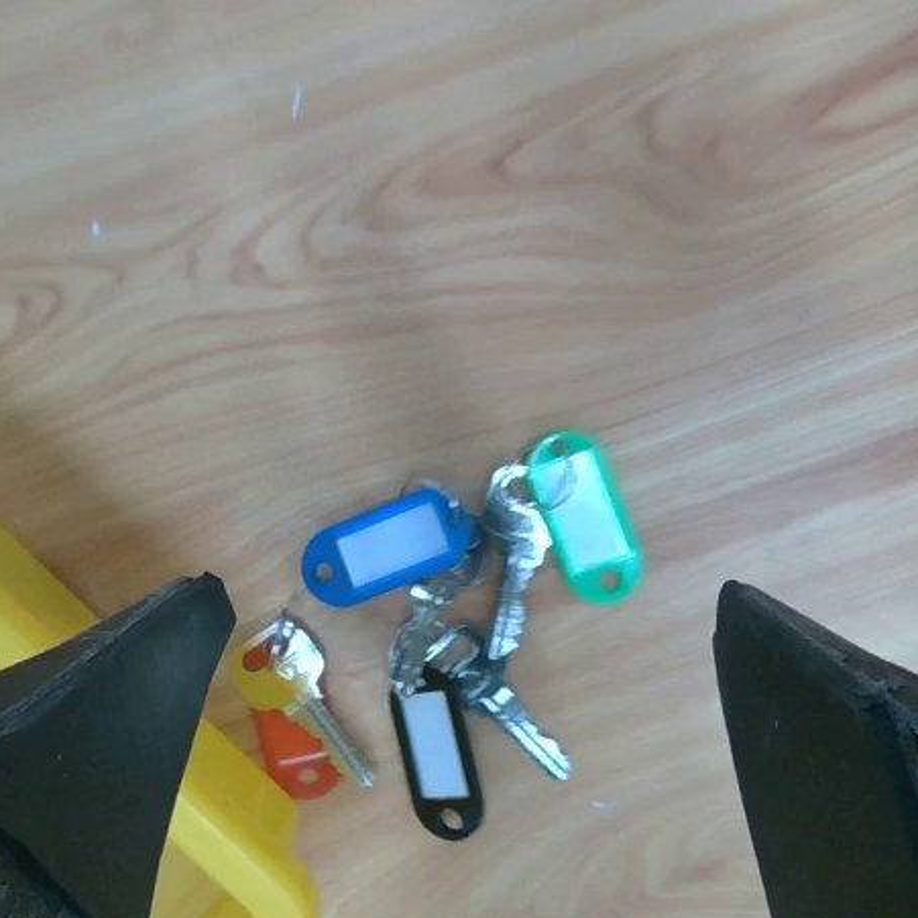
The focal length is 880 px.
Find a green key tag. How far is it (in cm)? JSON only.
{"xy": [577, 493], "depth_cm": 23.5}
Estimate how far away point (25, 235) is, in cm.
23.8
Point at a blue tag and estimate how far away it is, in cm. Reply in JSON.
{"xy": [397, 544], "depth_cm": 23.5}
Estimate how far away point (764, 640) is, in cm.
12.4
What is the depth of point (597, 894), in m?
0.248
